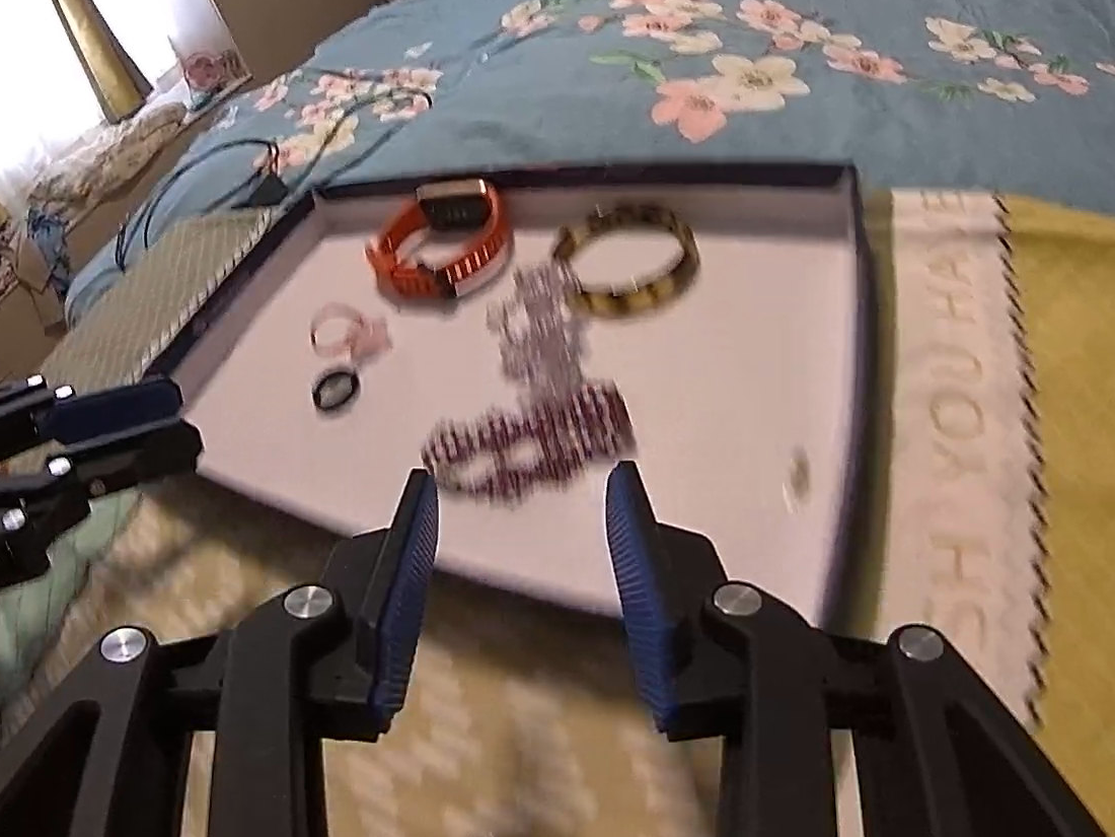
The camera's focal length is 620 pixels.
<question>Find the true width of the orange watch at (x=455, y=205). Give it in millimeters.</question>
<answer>Roughly 69 millimeters.</answer>
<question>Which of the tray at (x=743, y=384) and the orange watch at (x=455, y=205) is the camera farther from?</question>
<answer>I'd go with the orange watch.</answer>
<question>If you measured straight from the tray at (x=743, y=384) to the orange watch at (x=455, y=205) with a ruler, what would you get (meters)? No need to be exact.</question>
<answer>Around 0.17 meters.</answer>
